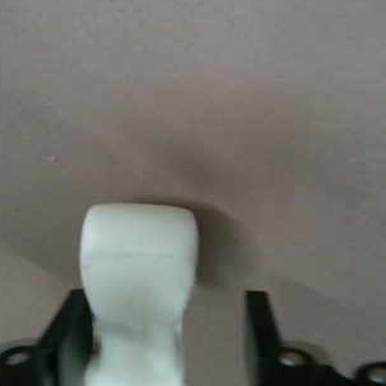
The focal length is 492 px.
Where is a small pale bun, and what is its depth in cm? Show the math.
Pixel: (137, 272)
Opposite edges: (89, 302), (188, 302)
Size in the image = 188 - 89 = 99 px
Actual size ~ 3.0 cm
Depth = focal length * actual size / size in the image = 492 * 3.0 / 99 = 14.9 cm
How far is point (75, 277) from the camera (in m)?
0.178
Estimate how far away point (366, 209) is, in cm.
16.2
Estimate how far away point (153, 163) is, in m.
0.166
